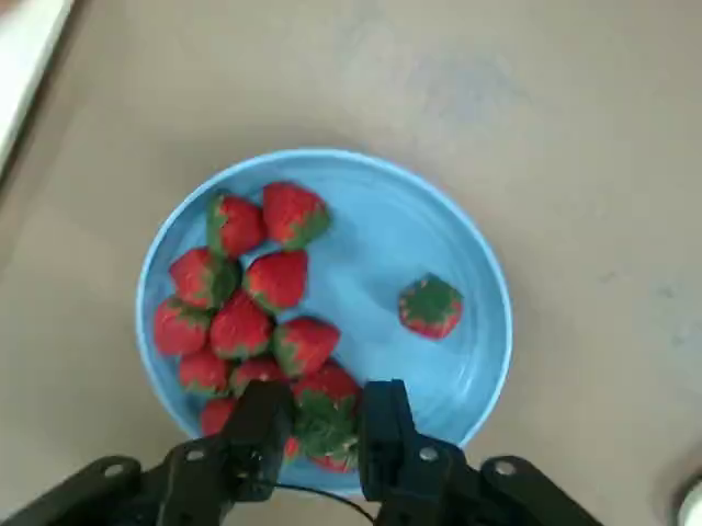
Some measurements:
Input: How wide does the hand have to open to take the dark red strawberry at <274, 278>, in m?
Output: Around 0.031m
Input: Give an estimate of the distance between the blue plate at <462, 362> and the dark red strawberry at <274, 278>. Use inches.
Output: Around 4.5in
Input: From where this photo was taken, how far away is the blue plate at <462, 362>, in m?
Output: Around 0.240m
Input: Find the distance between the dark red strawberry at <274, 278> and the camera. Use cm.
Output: Around 21.0cm
